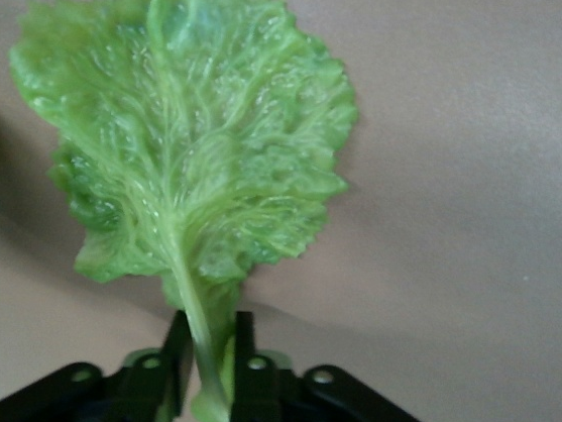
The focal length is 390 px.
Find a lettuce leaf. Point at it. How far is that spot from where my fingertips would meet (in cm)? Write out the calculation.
Where the fingertips would meet: at (216, 335), depth ≈ 16.4 cm
Lettuce leaf: at (188, 142), depth ≈ 12.8 cm
Ahead = object depth - fingertip depth = 12.8 - 16.4 = -3.6 cm
Right of the fingertips ≈ -0.7 cm
Down from the fingertips ≈ -7.6 cm
Straight-line distance = sqrt(ahead^2 + right^2 + down^2) = sqrt((-3.6)^2 + (-0.7)^2 + (-7.6)^2) = 8.4 cm
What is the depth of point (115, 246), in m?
0.142
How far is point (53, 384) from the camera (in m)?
0.106
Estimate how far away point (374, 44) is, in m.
0.129
